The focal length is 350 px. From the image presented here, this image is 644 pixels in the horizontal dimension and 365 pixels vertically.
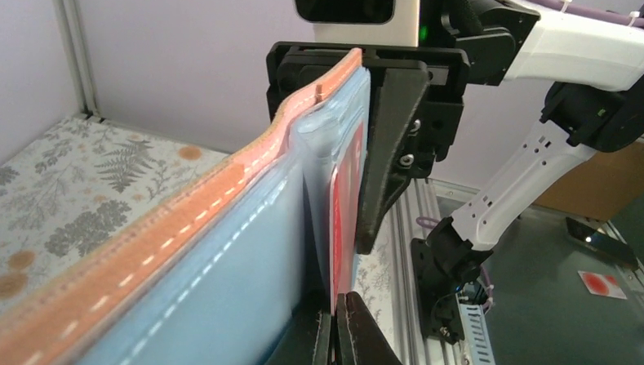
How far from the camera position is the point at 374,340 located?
0.07 meters

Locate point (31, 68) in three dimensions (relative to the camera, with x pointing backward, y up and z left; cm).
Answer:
(-63.4, 20.3, 51.9)

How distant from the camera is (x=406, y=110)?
14.8 centimetres

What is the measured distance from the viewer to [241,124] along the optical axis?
0.81 m

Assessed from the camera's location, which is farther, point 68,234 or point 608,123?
point 68,234

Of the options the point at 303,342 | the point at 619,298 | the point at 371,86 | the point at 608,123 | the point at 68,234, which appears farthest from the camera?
the point at 619,298

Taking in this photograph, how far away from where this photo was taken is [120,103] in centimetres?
80.0

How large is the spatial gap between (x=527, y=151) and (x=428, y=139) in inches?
12.90

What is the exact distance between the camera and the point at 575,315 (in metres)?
0.65

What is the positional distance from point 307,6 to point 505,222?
442mm

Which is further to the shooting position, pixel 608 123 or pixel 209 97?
pixel 209 97

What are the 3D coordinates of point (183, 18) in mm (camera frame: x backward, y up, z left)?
(-675, 313, 265)

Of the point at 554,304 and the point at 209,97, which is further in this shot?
the point at 209,97

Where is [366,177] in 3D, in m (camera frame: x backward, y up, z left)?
(-0.136, 0.002, -0.017)

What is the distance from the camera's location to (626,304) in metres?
0.70

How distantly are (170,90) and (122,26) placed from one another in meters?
0.14

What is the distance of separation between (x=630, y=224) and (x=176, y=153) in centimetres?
114.2

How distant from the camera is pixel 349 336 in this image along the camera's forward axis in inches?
2.69

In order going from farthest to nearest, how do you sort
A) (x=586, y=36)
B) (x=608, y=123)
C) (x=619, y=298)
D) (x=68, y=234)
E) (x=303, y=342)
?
1. (x=619, y=298)
2. (x=68, y=234)
3. (x=608, y=123)
4. (x=586, y=36)
5. (x=303, y=342)

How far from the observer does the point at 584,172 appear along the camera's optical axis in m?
0.80

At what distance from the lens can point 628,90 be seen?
34.5 centimetres

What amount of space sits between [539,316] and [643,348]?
19.6 centimetres

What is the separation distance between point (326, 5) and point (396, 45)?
0.04m
